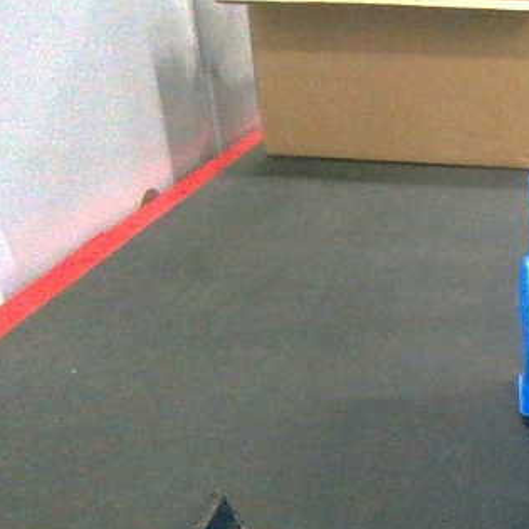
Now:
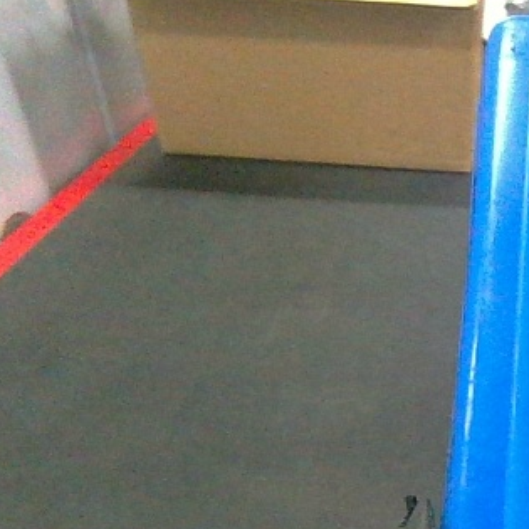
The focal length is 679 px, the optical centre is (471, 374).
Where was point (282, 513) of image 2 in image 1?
[414, 355]
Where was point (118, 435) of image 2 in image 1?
[268, 312]
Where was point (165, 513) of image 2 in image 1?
[317, 353]
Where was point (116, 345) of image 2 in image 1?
[254, 263]
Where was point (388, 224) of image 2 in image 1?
[468, 198]
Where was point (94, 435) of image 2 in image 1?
[249, 312]
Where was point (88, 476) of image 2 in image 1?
[250, 333]
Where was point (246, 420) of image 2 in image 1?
[372, 306]
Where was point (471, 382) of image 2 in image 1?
moved
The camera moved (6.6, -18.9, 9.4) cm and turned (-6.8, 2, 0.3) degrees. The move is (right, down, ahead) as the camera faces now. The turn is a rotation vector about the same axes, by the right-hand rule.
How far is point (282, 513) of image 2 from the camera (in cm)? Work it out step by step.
In image 1: (414, 355)
Lens distortion: small
With the camera's turn undone = (414, 355) rotated by (6.8, -2, -0.3) degrees = (389, 274)
Parallax in y = 274 − 513 = -239 px
Pixels from centre = 274 − 374 = -100 px
Depth = (focal length × move down − pixels from centre × move ahead) ÷ parallax = (679 × (-18.9) − (-100) × 9.4) ÷ (-239) = (-12833.1 − (-940)) ÷ (-239) = -11893.1 ÷ (-239) = 49.8 cm
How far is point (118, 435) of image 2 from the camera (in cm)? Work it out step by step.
In image 1: (268, 312)
Lens distortion: small
With the camera's turn undone = (268, 312) rotated by (6.8, -2, -0.3) degrees = (237, 229)
Parallax in y = 229 − 435 = -206 px
Pixels from centre = 229 − 374 = -145 px
Depth = (focal length × move down − pixels from centre × move ahead) ÷ parallax = (679 × (-18.9) − (-145) × 9.4) ÷ (-206) = (-12833.1 − (-1363)) ÷ (-206) = -11470.1 ÷ (-206) = 55.7 cm
